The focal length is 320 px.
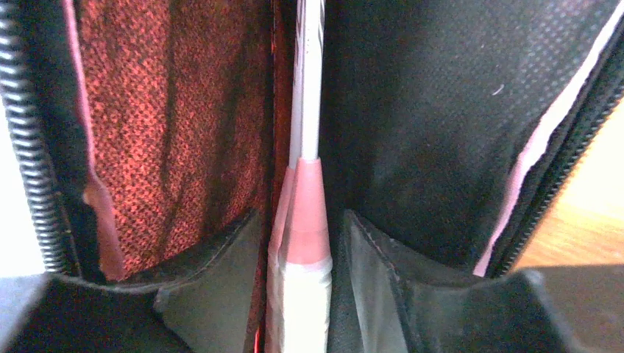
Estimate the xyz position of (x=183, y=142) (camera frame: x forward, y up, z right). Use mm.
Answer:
(101, 10, -40)

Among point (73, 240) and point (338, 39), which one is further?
point (338, 39)

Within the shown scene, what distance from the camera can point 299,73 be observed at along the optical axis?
111 mm

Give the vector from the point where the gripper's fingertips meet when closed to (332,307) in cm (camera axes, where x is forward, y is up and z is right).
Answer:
(0.4, -4.7, 1.7)

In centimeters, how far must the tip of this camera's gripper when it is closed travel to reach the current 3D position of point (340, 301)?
4.8

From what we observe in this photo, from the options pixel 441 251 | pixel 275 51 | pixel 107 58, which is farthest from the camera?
pixel 275 51

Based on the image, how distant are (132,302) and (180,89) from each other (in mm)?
67

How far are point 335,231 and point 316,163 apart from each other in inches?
1.53

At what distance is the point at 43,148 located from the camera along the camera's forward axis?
2.73 inches

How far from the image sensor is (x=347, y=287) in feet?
0.47

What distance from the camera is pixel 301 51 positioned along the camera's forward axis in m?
0.11

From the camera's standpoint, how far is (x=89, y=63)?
69mm

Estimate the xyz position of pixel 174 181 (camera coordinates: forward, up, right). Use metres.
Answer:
(0.101, -0.002, -0.043)

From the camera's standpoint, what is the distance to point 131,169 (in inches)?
3.32

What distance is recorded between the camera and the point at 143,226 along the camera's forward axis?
0.302 feet

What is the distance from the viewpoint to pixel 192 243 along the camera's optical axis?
0.12m

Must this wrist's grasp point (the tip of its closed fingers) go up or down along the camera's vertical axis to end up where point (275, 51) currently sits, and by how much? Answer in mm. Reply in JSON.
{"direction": "up", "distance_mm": 70}

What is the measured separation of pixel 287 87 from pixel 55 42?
0.279 feet

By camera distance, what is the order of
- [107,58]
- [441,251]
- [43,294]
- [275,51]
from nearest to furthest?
1. [43,294]
2. [107,58]
3. [441,251]
4. [275,51]

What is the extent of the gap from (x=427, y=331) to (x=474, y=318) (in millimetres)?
16

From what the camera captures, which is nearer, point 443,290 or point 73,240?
point 443,290

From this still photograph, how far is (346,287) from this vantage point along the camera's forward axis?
145mm

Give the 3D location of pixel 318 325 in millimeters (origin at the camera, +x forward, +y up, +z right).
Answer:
(147, -70, 5)

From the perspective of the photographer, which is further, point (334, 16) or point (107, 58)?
point (334, 16)

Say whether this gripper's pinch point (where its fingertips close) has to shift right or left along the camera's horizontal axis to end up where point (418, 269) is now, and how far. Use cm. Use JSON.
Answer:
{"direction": "right", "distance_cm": 3.3}

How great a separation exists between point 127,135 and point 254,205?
0.07 metres

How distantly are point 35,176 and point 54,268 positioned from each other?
2.4 cm
